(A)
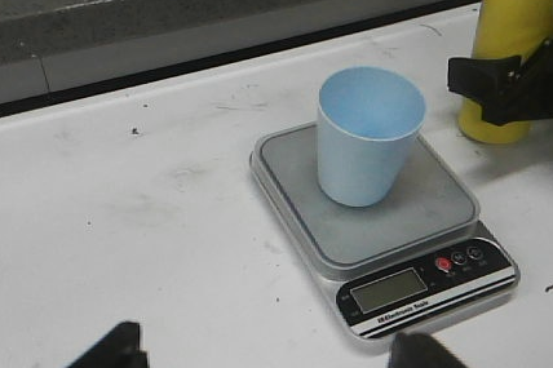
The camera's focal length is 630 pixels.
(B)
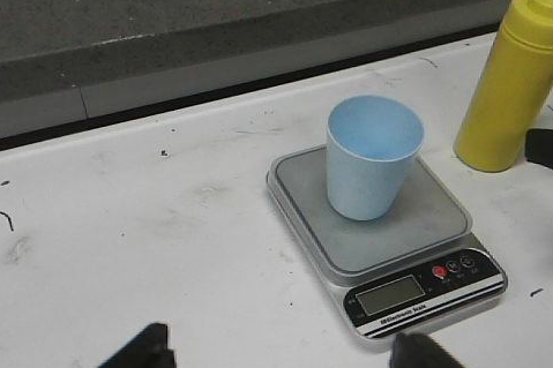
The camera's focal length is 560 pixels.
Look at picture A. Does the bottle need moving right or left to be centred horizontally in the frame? Left.
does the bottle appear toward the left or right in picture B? Right.
